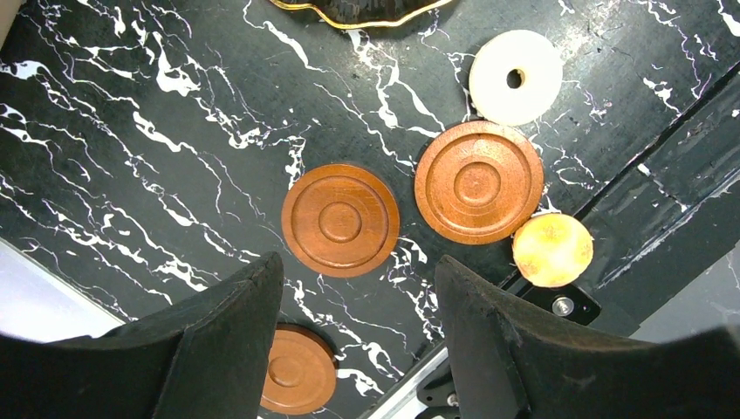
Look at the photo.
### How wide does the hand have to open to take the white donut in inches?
About 2.7 in.

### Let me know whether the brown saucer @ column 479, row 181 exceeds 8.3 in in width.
No.

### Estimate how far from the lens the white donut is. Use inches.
About 11.0 in.

